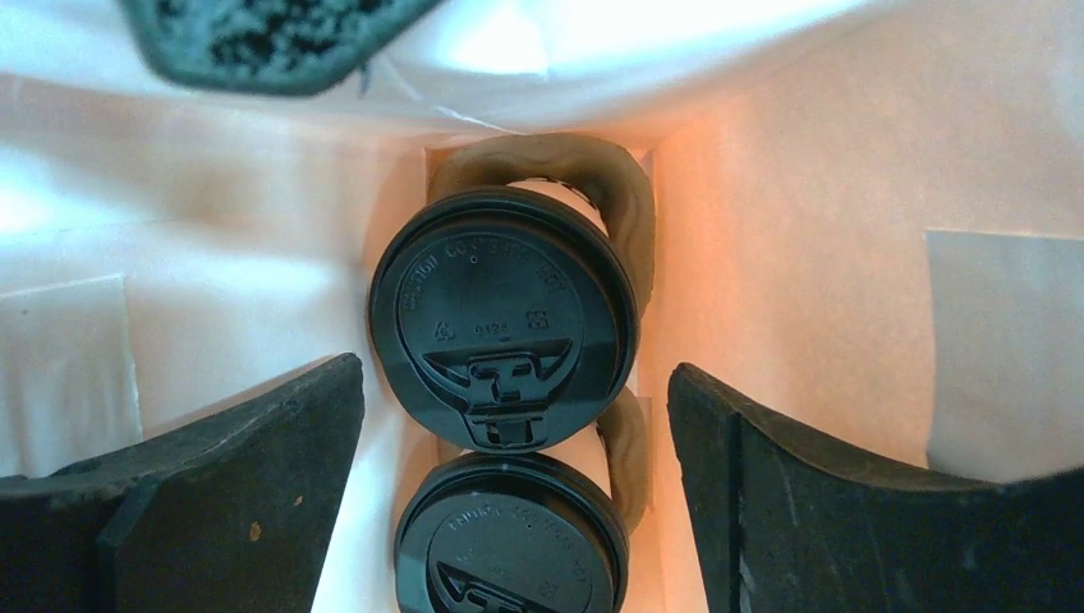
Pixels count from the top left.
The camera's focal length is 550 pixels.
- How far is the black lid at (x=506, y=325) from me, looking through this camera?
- 13.7 cm.
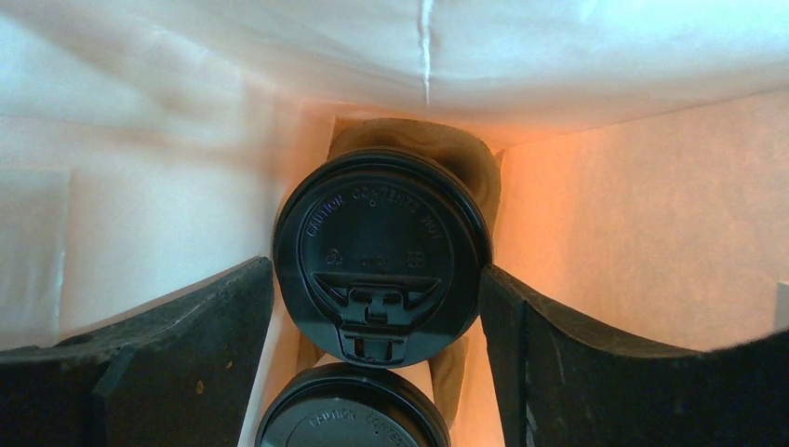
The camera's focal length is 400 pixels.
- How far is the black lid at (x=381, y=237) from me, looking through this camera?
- 14.1 cm.
